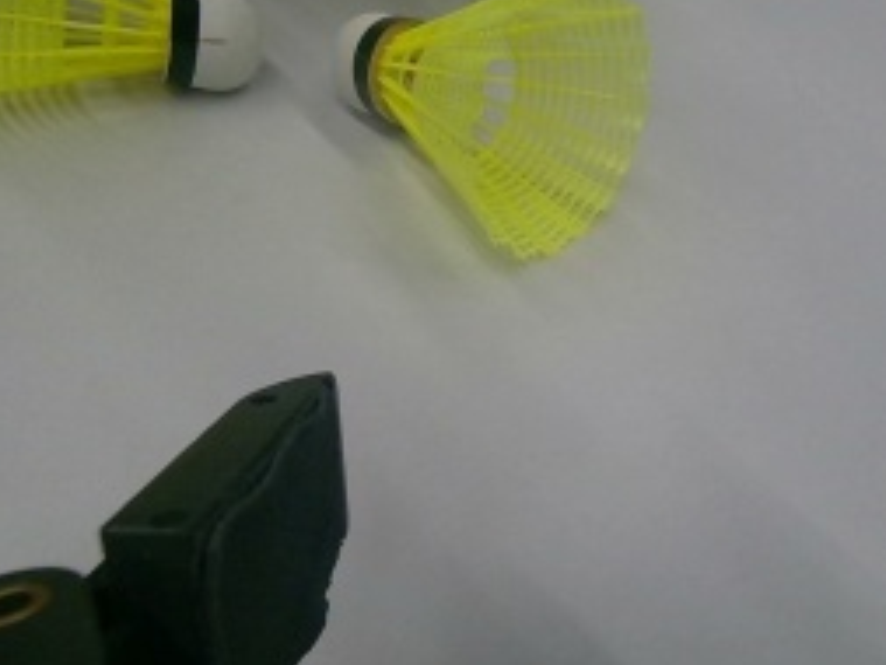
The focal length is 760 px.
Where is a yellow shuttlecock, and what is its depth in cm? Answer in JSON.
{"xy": [548, 43], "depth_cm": 18.3}
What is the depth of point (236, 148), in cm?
19.3
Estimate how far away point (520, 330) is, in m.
0.17
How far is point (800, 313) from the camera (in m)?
0.20
